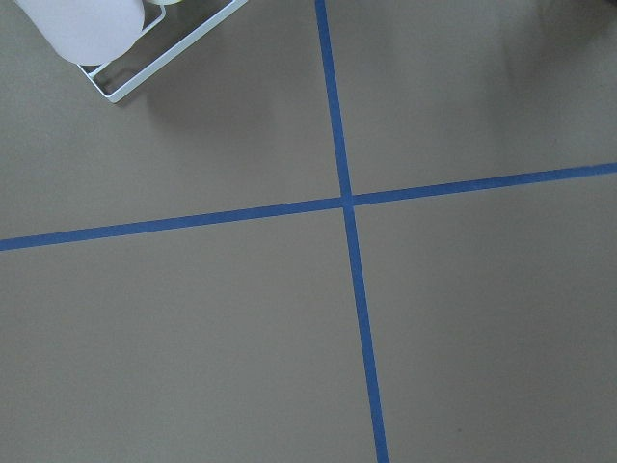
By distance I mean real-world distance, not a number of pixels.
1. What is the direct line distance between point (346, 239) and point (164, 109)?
21.0 centimeters
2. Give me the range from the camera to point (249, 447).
40.3 centimeters
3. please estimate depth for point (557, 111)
42.7 centimeters
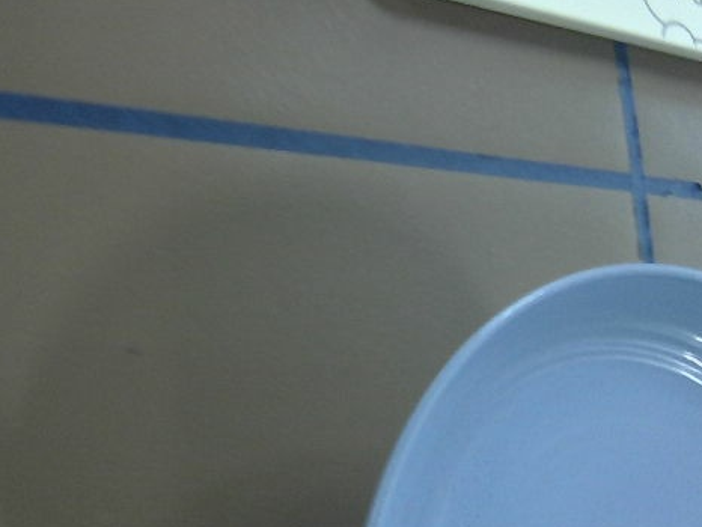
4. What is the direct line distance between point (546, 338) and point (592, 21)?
22.3 centimeters
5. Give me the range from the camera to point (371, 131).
29.6 centimeters
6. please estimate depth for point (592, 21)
35.9 centimeters
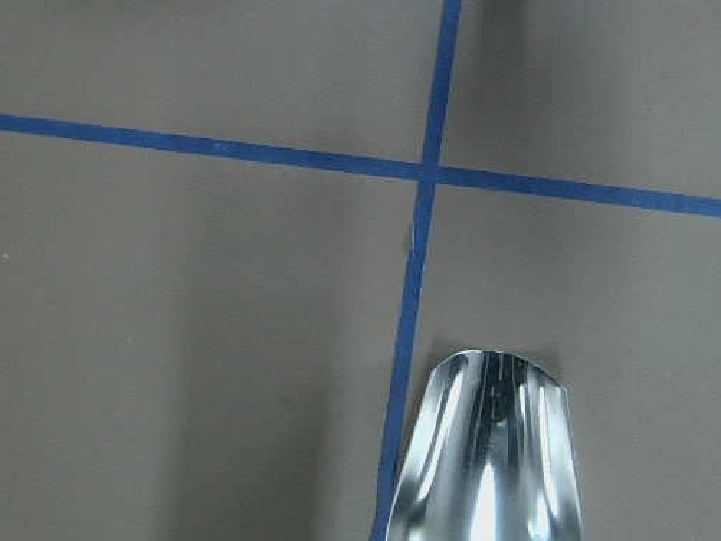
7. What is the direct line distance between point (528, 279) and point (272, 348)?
14.9 centimeters
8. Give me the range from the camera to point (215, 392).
38.1 centimeters
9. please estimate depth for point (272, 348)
38.0 centimeters
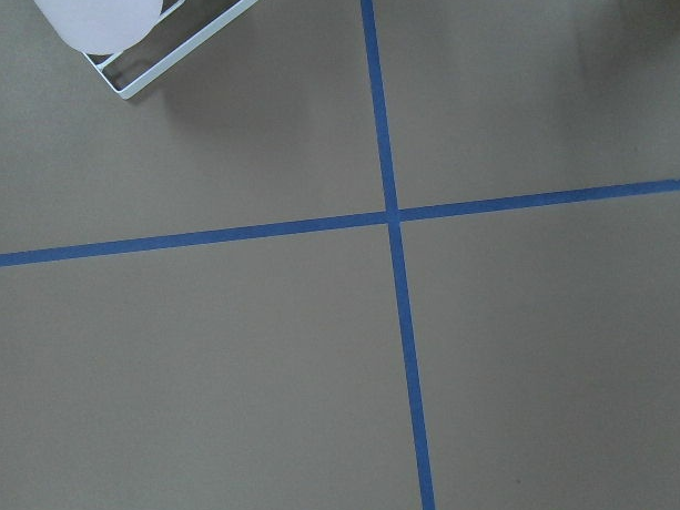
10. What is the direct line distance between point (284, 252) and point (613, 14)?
33.8 centimeters
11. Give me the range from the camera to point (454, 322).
41.3 centimeters
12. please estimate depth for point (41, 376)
40.5 centimeters
